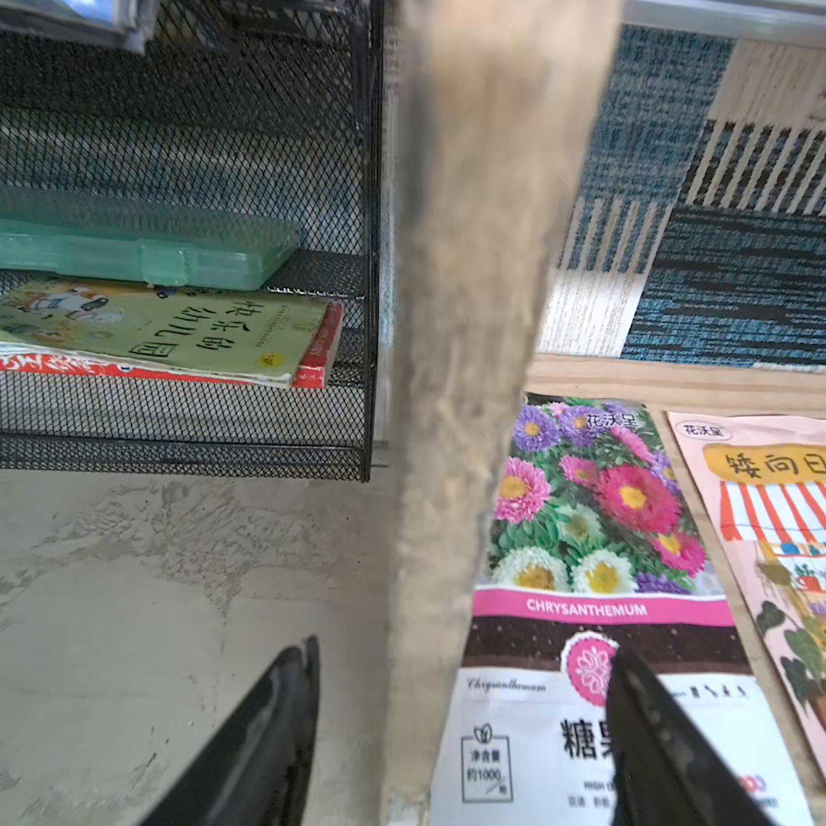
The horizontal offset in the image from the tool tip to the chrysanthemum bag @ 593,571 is 5.1cm right.
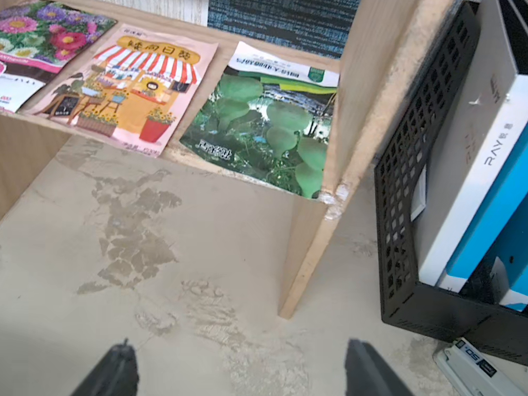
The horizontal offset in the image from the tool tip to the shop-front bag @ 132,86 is 10.2cm left.
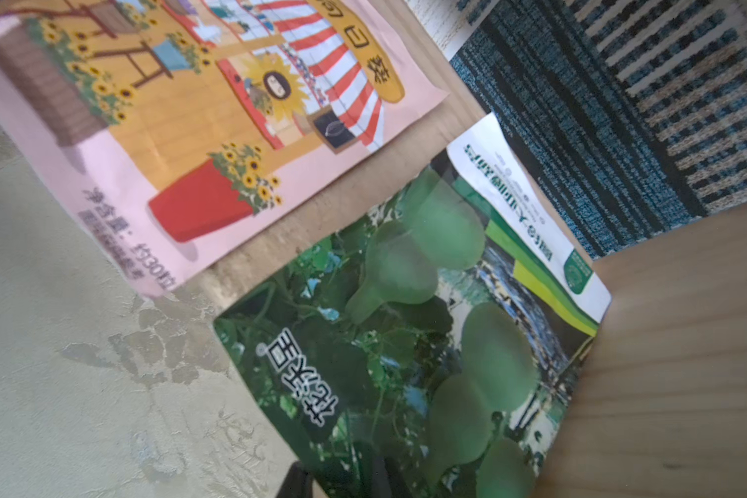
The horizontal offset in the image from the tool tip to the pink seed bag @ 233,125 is 3.8cm left.
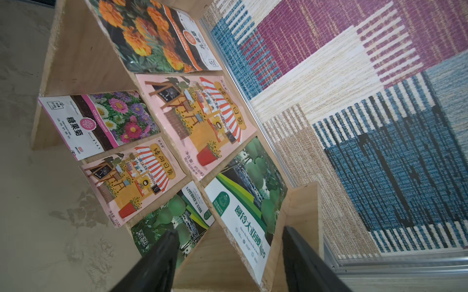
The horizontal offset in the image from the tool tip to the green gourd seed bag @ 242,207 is 1.3cm right.
